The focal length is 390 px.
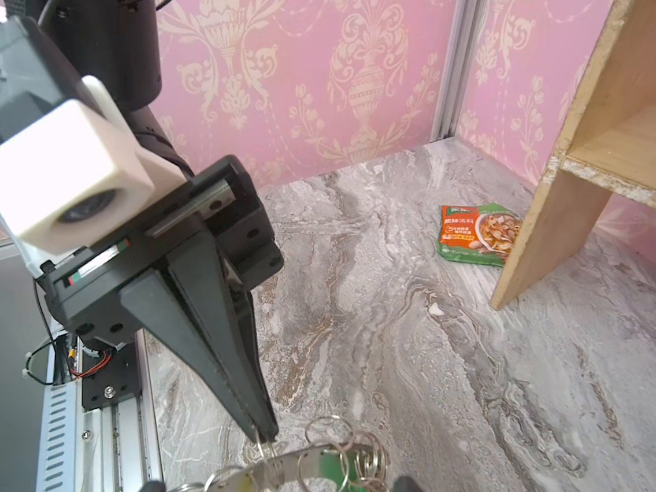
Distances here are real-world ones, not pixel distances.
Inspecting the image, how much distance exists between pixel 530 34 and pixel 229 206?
763 mm

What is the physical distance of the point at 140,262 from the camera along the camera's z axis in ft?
0.506

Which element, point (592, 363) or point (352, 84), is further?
point (352, 84)

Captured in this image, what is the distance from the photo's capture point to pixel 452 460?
0.408 meters

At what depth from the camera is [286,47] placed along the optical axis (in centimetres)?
72.6

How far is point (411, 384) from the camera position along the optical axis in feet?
1.547

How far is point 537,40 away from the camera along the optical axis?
75.0cm

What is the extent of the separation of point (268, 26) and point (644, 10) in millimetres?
514

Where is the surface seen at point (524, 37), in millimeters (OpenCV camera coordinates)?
(338, -339, 771)

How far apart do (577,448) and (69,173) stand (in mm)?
507

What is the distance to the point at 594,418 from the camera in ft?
1.474

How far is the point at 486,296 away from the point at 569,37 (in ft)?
1.392

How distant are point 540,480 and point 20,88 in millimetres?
490

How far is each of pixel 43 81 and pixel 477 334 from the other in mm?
530

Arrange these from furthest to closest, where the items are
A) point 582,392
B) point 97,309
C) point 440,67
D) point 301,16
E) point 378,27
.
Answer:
point 440,67 > point 378,27 > point 301,16 > point 582,392 > point 97,309

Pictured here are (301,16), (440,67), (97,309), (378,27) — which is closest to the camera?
(97,309)

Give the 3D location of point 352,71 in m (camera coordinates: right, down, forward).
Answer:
(0.041, -0.318, 0.811)

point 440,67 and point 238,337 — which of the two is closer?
point 238,337

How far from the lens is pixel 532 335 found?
53.1 cm

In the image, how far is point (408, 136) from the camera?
3.151 ft

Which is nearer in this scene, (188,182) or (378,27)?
(188,182)

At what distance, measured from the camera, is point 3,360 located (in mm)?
471

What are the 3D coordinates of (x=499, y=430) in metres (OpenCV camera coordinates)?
(0.180, 0.188, 0.435)
